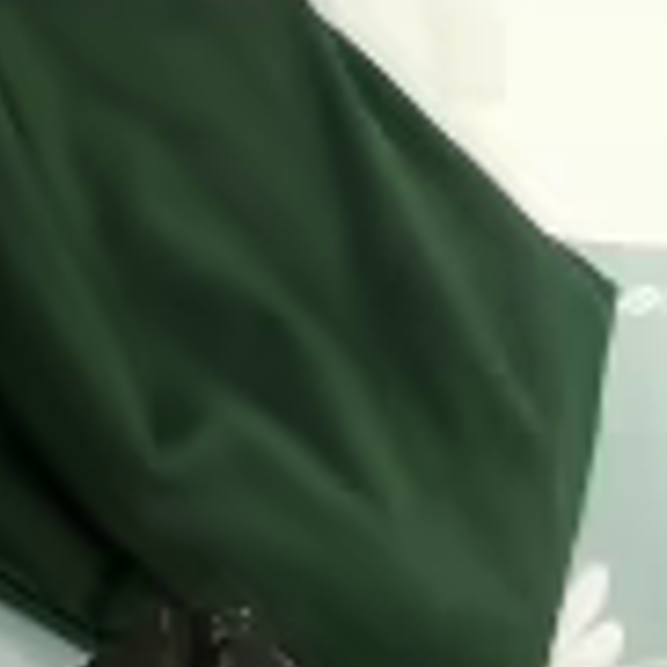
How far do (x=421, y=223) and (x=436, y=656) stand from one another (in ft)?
0.389

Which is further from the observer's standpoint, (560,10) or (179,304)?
(560,10)

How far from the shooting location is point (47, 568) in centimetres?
38.2

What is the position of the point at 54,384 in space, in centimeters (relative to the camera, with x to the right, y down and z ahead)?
(-5.9, 1.1, 37.2)

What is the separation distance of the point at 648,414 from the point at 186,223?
195mm

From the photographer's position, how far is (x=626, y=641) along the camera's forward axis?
53.2cm

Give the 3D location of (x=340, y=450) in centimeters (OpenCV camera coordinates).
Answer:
(0.2, 3.0, 44.4)

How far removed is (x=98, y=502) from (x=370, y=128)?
0.145 metres

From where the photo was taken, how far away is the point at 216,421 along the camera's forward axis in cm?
41.3

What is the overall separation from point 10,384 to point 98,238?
5.0 cm

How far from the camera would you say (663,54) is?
0.597m

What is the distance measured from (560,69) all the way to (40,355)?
0.243 meters

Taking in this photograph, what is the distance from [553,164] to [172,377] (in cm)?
18.2

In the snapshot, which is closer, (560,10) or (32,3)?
(32,3)

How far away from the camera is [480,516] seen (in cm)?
47.6

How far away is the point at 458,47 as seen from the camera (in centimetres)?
52.0

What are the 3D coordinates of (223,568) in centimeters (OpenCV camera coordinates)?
(-2.5, 5.4, 40.6)

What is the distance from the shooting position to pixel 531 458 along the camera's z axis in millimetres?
497

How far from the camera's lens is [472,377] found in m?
0.485

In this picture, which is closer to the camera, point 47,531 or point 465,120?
point 47,531

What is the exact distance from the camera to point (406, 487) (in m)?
0.458
